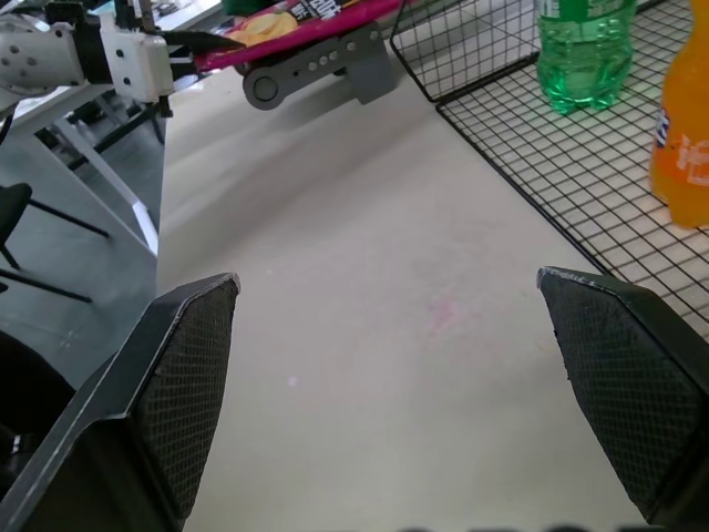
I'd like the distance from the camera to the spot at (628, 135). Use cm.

29.6

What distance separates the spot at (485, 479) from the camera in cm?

18.4

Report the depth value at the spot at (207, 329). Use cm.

8.1

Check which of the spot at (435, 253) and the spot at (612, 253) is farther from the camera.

spot at (435, 253)

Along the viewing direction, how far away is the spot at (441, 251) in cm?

28.0

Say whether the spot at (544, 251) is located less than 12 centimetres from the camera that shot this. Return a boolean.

False

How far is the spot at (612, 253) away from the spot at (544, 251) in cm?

3.5

